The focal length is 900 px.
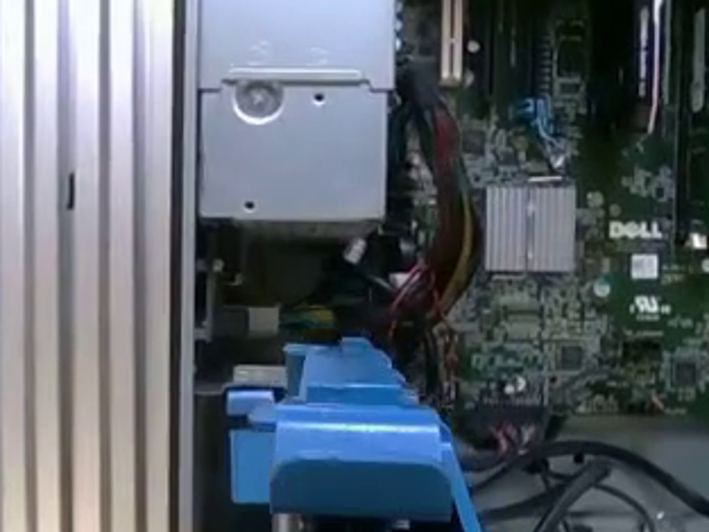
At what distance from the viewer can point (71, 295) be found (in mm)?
456

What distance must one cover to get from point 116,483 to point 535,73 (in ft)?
0.973

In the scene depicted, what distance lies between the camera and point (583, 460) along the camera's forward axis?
0.471 m

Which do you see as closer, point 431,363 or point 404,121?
point 431,363

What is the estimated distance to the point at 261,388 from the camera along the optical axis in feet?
1.021

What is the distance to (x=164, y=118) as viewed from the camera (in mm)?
467

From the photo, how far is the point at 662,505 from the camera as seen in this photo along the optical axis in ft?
1.534

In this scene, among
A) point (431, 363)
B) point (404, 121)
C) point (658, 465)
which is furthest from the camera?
point (658, 465)

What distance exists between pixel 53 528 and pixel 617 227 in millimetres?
326

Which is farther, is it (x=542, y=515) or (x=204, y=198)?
(x=542, y=515)

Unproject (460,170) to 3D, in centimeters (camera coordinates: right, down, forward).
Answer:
(4.4, -3.9, 38.7)

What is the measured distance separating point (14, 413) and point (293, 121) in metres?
0.246

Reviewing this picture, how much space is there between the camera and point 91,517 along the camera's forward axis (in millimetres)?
450

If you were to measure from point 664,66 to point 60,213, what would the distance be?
11.57 inches

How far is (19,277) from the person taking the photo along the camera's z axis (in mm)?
452

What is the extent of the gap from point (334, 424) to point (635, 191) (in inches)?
15.42

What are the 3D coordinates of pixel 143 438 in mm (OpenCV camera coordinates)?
(-110, 90, 458)

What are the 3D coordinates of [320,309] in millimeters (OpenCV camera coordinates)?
(-16, 19, 398)

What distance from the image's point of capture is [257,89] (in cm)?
30.4

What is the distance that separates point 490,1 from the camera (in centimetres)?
45.8

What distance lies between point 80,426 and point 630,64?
1.025 feet

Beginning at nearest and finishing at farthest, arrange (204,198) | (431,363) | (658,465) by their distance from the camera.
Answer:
1. (204,198)
2. (431,363)
3. (658,465)
